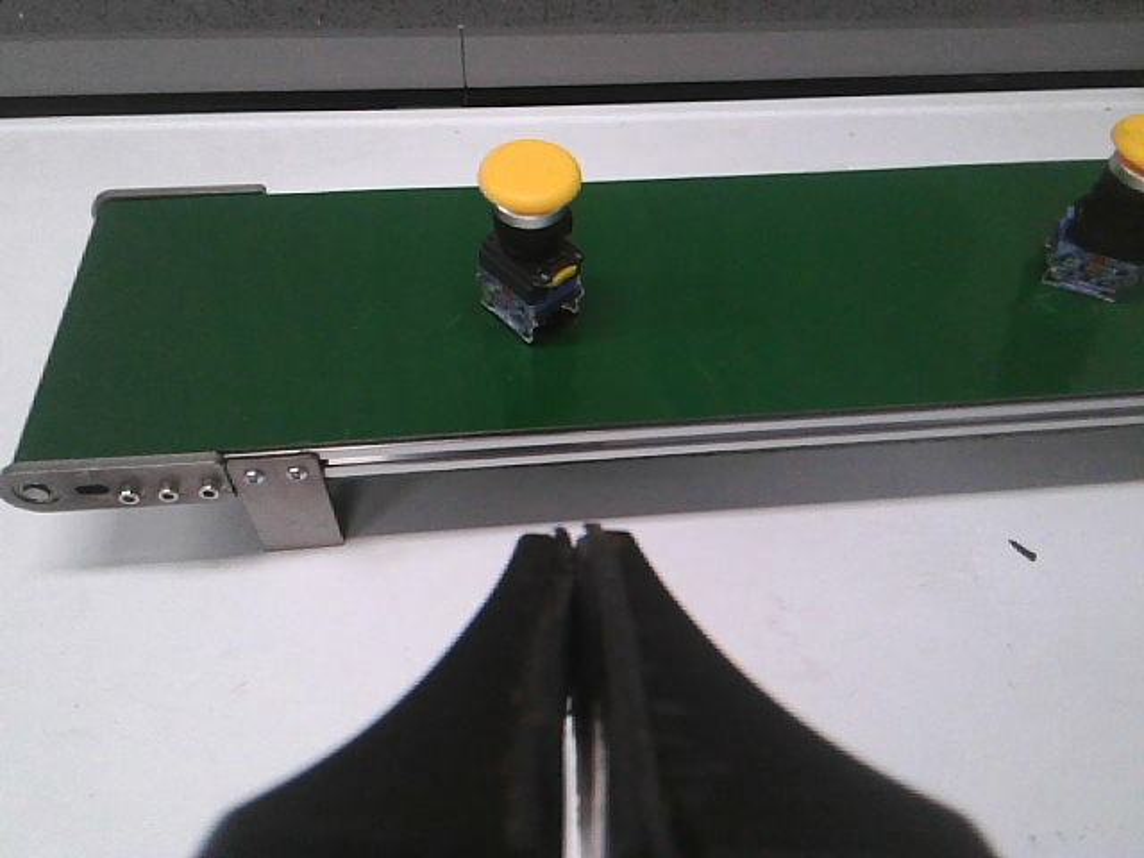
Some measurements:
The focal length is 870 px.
What's the distance from my viewpoint to the yellow button at (x=529, y=177)? Measure in mm. Reply in plain English. Answer: In camera coordinates, the yellow button at (x=529, y=177) has a depth of 318 mm.
For a two-finger grasp, how wide is the yellow button at (x=529, y=177)? Measure in mm. Reply in plain English. Answer: From the image, the width of the yellow button at (x=529, y=177) is estimated at 36 mm.
